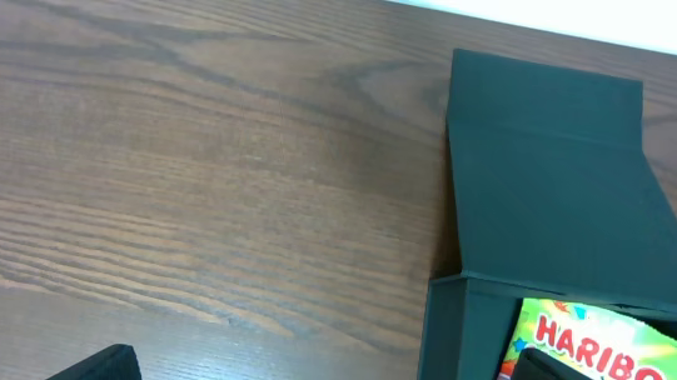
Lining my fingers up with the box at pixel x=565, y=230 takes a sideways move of 20.2 centimetres right.
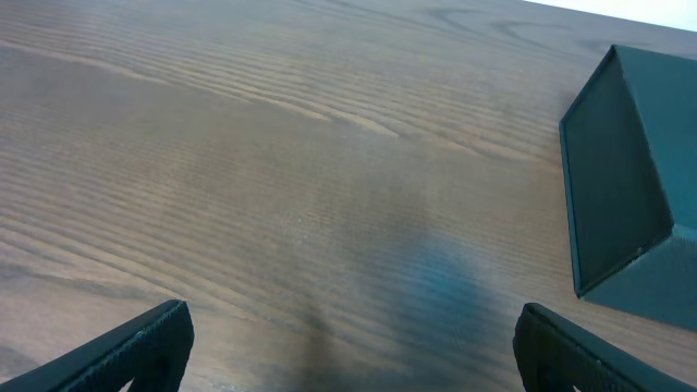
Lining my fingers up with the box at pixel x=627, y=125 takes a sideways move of 18.0 centimetres right.
